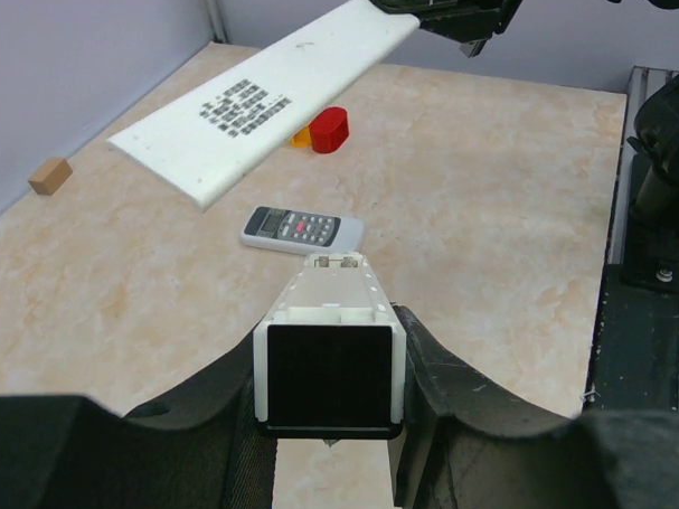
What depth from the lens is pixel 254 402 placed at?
0.089 m

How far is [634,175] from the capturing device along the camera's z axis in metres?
0.540

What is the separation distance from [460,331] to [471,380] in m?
0.358

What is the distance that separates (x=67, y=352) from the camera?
0.471 metres

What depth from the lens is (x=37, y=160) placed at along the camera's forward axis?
683mm

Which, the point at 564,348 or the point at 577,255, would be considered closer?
the point at 564,348

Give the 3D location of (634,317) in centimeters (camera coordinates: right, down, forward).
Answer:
(26.5, 5.6, 42.9)

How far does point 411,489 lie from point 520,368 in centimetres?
33.8

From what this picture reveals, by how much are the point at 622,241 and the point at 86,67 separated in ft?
2.470

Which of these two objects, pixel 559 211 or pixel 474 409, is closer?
pixel 474 409

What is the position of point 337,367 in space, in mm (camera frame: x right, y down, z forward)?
(0, 21, 91)

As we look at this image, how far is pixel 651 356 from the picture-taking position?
1.320ft

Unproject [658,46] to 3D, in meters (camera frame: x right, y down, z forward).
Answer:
(0.442, -0.289, 0.663)

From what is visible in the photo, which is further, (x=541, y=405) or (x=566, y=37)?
(x=566, y=37)

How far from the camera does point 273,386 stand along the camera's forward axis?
0.092 meters

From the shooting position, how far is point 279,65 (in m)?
0.151

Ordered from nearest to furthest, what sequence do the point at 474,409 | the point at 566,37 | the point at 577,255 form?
the point at 474,409 → the point at 577,255 → the point at 566,37

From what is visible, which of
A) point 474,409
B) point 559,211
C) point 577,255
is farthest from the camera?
point 559,211

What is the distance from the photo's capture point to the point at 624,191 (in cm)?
52.9

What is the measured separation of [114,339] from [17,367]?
0.095m

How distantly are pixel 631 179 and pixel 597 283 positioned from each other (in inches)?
6.22

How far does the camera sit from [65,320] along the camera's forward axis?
1.635 ft

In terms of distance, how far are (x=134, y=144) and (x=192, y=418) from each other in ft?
0.230
